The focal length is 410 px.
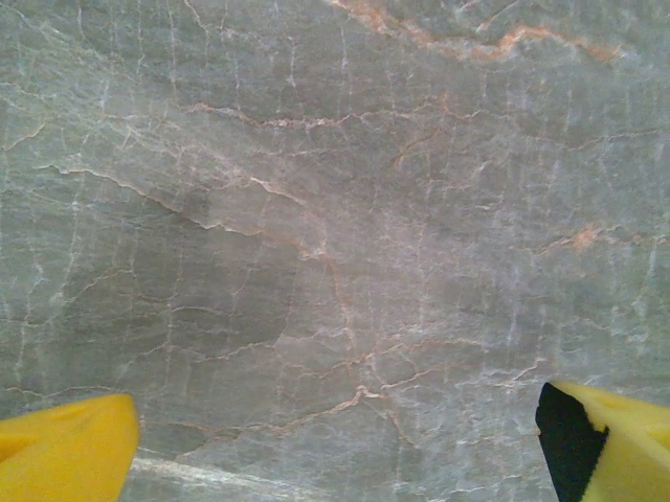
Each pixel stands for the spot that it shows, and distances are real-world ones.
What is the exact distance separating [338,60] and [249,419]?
151mm

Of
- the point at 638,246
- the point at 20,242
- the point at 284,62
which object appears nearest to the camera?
the point at 20,242

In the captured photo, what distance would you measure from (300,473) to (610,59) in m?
0.265

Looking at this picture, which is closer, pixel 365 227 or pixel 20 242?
pixel 20 242

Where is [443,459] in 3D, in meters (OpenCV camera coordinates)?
(0.056, 0.103, 0.203)

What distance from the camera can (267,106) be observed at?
0.519ft

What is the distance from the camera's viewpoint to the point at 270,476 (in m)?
0.171

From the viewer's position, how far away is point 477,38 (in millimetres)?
191

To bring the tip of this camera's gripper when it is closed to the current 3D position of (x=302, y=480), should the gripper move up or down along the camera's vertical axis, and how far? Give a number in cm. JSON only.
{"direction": "down", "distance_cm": 6.4}

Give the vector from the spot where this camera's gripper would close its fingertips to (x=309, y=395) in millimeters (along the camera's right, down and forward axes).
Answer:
(-10, 26, 81)

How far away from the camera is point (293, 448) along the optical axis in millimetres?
174

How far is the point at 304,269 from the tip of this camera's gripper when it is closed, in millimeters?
81

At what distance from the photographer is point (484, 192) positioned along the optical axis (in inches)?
7.85

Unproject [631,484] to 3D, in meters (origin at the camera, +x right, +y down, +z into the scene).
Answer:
(0.047, 0.037, 0.064)

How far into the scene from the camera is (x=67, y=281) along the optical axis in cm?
13.8

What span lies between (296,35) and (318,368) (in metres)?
0.136

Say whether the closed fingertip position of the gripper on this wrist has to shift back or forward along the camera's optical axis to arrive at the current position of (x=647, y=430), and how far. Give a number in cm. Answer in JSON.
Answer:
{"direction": "back", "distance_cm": 2.7}

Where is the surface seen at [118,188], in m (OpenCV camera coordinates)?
(-0.073, -0.022, 0.142)

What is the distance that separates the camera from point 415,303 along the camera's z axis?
0.190 m

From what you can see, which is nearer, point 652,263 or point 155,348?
point 155,348

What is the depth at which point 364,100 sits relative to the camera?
173 mm

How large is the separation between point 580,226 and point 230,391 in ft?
0.658

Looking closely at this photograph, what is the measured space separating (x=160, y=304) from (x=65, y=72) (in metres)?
0.084

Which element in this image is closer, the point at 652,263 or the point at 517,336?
the point at 517,336

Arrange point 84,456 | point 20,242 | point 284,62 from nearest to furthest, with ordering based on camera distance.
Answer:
point 84,456, point 20,242, point 284,62

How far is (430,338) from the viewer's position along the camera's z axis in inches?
7.66

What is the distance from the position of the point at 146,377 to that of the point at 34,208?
6.9 centimetres
